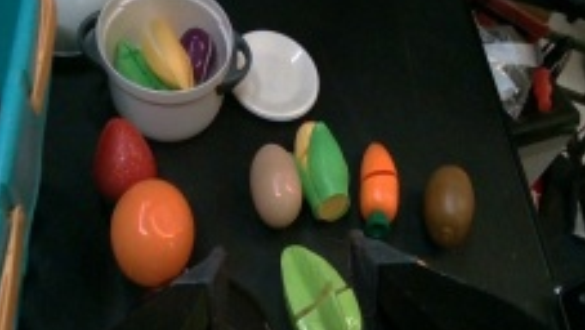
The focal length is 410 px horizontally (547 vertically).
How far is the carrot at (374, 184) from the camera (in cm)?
36.8
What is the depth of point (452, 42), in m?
0.542
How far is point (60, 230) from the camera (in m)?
0.321
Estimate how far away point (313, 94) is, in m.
0.431
